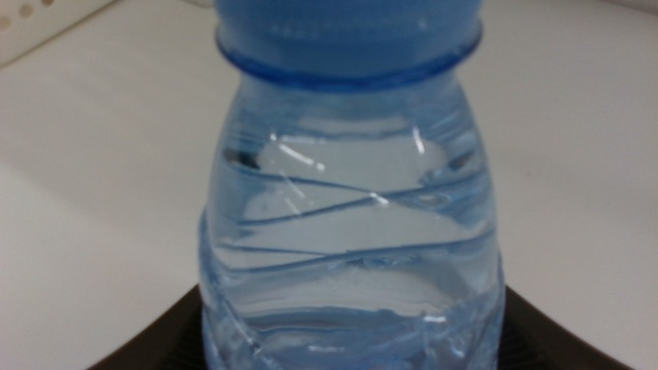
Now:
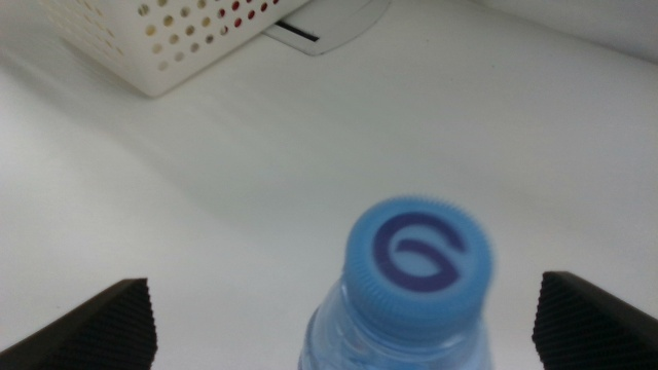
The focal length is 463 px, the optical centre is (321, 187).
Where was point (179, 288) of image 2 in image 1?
[24, 306]
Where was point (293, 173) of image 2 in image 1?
[183, 142]
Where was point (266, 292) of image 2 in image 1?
[149, 296]
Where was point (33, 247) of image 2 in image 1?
out of view
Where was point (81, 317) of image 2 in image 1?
on the gripper
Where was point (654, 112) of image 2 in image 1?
[588, 44]
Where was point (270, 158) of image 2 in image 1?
[153, 128]
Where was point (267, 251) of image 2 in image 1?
[150, 243]
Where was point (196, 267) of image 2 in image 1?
[50, 276]
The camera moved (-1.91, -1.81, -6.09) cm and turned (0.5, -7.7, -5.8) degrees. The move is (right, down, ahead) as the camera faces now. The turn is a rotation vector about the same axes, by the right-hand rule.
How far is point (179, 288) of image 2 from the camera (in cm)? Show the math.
Same point in image 1: (24, 306)
Lens distortion: small
Without the rotation = (24, 306) rotated by (-0.5, 7.7, 5.8) degrees = (95, 276)
Disparity in x = 95 - 179 = -84 px
Pixels from centre = 95 - 321 = -226 px
Depth = (focal length × move right - pixels from centre × move ahead) / disparity = (463 × (-1.91) - (-226) × (-6.09)) / (-84) = (-884.33 - 1376.34) / (-84) = -2260.67 / (-84) = 26.9 cm
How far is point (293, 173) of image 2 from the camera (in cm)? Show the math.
Same point in image 1: (183, 142)
Lens distortion: small
Without the rotation = (183, 142) rotated by (-0.5, 7.7, 5.8) degrees = (253, 137)
Disparity in x = 253 - 293 = -40 px
Pixels from centre = 253 - 321 = -68 px
Depth = (focal length × move right - pixels from centre × move ahead) / disparity = (463 × (-1.91) - (-68) × (-6.09)) / (-40) = (-884.33 - 414.12) / (-40) = -1298.45 / (-40) = 32.5 cm
